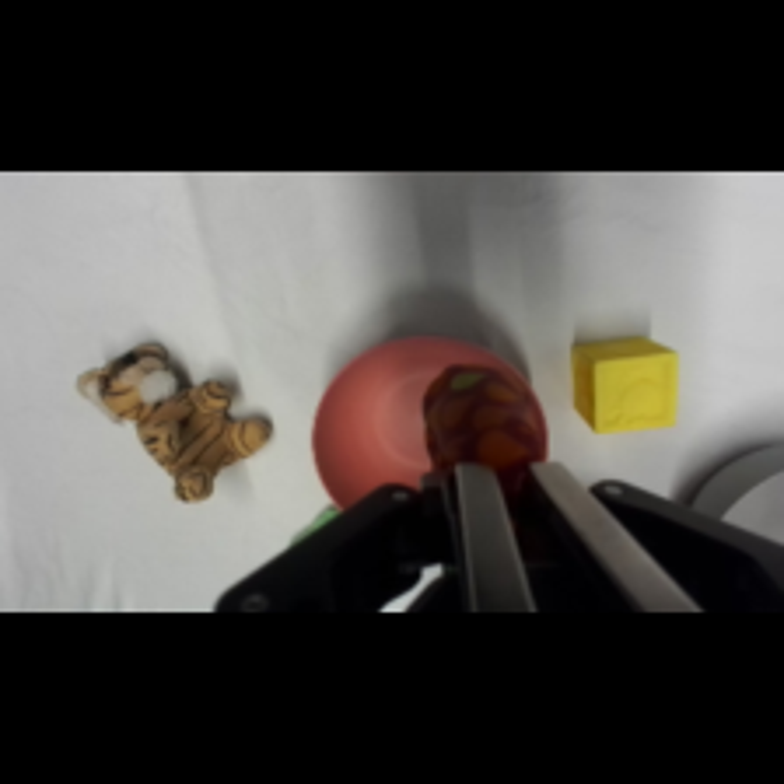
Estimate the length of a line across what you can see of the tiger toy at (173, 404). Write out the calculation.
True size ~ 12.1 cm
Edges: (126, 353), (229, 464)
Size in the image = sqrt((229 - 126)**2 + (464 - 353)**2) = 151 px
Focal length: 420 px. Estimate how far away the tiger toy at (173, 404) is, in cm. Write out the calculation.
Distance from the camera = focal length * true size / size in the image = 420 * 12.1 / 151 = 33.7 cm
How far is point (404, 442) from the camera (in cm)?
37.2
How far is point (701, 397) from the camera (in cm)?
34.7
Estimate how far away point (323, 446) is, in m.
0.330
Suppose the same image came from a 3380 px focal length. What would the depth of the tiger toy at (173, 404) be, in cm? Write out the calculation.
Distance from the camera = focal length * true size / size in the image = 3380 * 12.1 / 151 = 270.8 cm
